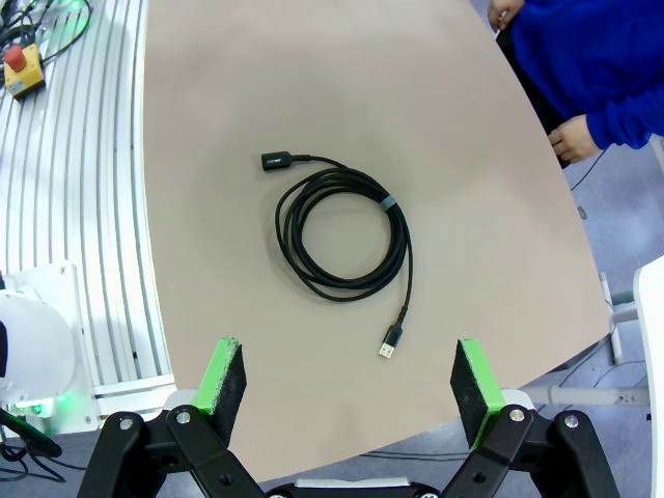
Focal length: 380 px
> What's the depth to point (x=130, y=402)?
0.435 m
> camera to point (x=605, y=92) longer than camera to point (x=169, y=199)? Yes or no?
Yes
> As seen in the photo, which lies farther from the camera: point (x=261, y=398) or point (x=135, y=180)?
Point (x=135, y=180)
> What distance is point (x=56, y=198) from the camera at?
0.476 m
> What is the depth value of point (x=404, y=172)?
0.448 m
